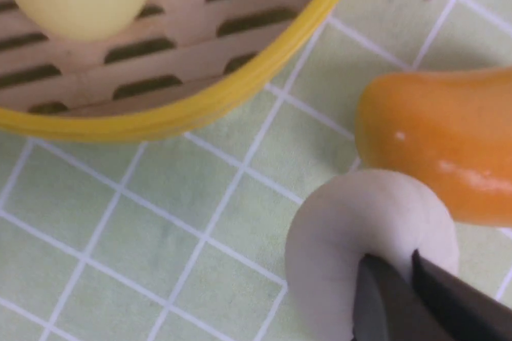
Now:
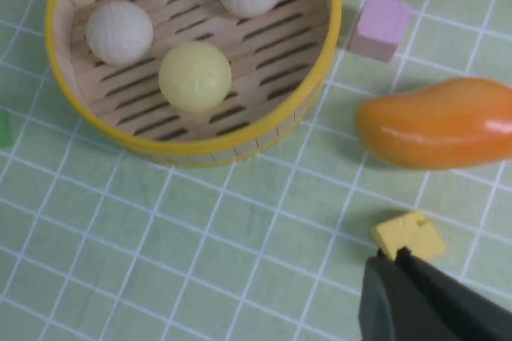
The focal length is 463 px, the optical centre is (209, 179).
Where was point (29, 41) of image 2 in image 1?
out of view
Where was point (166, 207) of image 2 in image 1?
[19, 204]
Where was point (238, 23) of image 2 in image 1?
out of view
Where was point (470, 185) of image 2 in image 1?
[497, 239]
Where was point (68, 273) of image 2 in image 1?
out of view
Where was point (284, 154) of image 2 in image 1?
[231, 144]
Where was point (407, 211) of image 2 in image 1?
hidden
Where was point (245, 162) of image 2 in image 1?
[164, 146]
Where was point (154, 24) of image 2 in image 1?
out of view
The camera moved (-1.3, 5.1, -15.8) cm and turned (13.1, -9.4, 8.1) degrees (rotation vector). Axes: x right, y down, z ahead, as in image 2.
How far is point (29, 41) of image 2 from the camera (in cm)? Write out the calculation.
In image 1: out of view, so can't triangulate
Depth by eye ≈ 43.3 cm
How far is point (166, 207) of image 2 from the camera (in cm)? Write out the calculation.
In image 1: (19, 204)
Lens distortion: small
With the camera's turn undone = (19, 204) rotated by (-13.1, 9.4, -8.1) degrees = (109, 331)
Shift in y = 331 - 207 = 124 px
Pixels from centre = 331 - 179 = 152 px
Depth = (focal length × move down - pixels from centre × move ahead) / shift = (463 × 5.1 - 152 × (-15.8)) / 124 = (2361.3 - (-2401.6)) / 124 = 4762.9 / 124 = 38.4 cm
